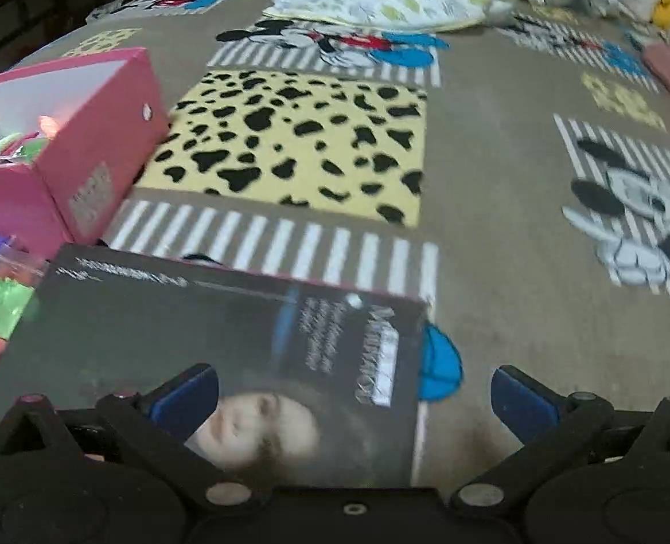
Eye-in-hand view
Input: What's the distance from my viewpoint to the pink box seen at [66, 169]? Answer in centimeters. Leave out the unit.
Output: 27.5
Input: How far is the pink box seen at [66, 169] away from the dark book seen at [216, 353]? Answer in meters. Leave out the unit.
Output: 0.190
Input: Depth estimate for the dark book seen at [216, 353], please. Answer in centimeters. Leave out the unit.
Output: 23.8
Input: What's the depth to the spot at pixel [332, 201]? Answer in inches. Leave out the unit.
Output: 14.4
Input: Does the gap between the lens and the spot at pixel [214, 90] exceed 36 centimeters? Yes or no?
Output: Yes
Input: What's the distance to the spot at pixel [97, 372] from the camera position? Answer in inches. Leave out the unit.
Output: 8.9
